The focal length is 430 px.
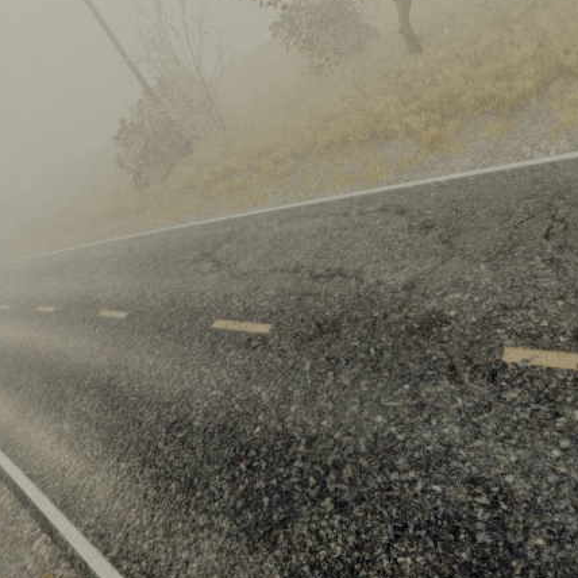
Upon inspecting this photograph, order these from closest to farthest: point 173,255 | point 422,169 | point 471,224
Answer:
point 471,224 → point 422,169 → point 173,255

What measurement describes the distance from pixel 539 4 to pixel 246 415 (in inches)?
482

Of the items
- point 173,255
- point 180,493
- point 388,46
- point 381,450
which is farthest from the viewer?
point 388,46

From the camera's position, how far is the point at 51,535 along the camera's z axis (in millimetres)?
6588

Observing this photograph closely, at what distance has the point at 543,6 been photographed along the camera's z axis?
1061 centimetres

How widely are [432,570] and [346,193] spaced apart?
6.91m

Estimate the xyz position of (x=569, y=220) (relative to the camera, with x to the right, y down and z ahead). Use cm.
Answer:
(341, -85, 520)

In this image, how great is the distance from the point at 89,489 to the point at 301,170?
28.2 feet

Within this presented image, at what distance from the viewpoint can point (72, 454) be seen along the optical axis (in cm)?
756

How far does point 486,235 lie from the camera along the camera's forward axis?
5.77 meters

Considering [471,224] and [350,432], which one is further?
[471,224]

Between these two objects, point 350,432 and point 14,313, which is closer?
point 350,432

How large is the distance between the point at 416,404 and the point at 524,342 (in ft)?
4.11

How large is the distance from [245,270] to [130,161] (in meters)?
13.3

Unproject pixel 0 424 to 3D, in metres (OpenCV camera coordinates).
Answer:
(-6.53, 3.03, 10.05)

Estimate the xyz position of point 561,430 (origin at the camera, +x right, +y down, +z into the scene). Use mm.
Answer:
(2273, 1161, 3689)

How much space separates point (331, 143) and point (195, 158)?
887 cm

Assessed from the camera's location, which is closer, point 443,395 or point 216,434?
point 443,395

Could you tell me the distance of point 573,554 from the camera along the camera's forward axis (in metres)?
3.15

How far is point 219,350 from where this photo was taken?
7.23 m

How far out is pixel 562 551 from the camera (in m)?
3.19

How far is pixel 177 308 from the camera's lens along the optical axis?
915cm

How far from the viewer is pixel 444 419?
431cm
